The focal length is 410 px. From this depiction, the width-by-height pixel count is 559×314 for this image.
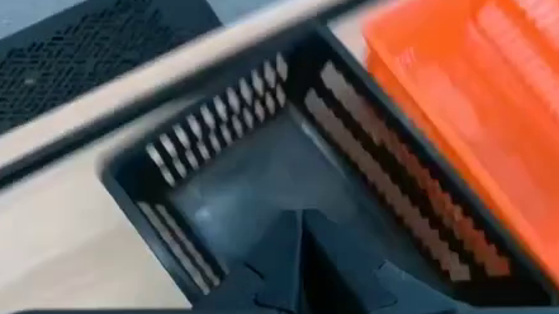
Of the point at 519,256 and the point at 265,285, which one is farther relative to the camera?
the point at 519,256

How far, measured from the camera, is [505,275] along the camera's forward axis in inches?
6.89

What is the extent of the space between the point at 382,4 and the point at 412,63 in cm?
4.7

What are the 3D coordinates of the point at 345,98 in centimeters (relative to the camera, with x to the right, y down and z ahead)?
(3.0, -2.7, 19.1)

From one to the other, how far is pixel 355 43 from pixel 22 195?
193 mm

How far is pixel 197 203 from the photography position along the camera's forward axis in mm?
202

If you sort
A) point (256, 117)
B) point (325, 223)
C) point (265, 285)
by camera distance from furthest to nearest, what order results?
point (256, 117), point (325, 223), point (265, 285)

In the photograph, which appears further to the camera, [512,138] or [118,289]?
[512,138]

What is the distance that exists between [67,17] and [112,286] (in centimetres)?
50.3

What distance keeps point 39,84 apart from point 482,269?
55.3 cm

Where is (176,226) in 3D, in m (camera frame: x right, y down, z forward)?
(-0.050, 0.034, 0.197)

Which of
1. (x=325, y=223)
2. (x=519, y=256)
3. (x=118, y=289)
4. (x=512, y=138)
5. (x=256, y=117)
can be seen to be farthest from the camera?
(x=512, y=138)

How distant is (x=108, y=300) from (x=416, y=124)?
0.159 metres

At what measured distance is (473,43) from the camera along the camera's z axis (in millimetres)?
250

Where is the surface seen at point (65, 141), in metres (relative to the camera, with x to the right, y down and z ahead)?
(-0.116, -0.009, 0.216)

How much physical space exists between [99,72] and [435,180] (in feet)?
1.619

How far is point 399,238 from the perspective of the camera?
0.212 meters

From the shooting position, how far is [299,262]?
0.256ft

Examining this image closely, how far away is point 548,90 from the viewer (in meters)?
0.245

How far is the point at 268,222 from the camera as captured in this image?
0.206 metres

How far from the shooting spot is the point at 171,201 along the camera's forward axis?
20.0cm

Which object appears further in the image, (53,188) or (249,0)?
(249,0)

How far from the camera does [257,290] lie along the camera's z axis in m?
0.063
